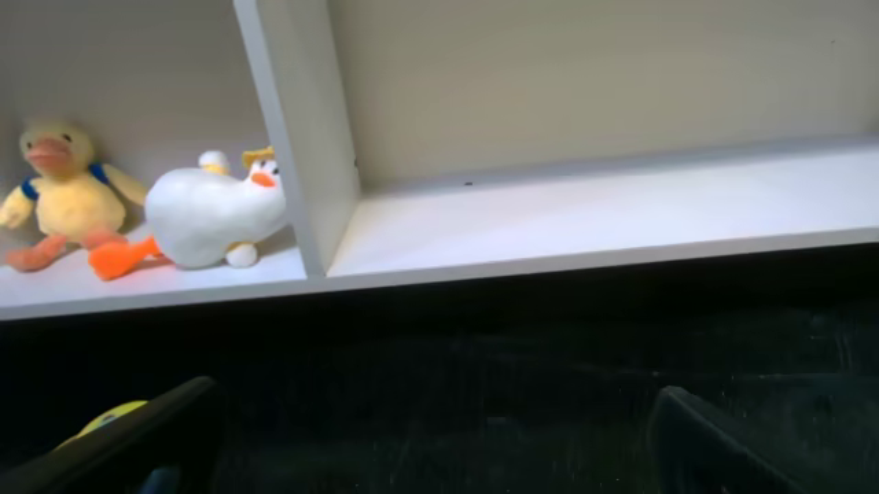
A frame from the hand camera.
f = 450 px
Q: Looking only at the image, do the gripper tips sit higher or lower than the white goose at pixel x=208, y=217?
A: lower
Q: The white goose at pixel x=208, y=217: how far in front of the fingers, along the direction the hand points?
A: 221 mm
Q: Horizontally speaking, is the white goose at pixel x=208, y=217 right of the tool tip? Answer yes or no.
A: no
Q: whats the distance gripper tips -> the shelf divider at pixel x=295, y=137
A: 229 mm
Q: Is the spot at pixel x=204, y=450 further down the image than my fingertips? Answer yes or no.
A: yes
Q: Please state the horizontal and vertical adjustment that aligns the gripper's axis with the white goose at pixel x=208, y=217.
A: left: 170 mm / down: 59 mm
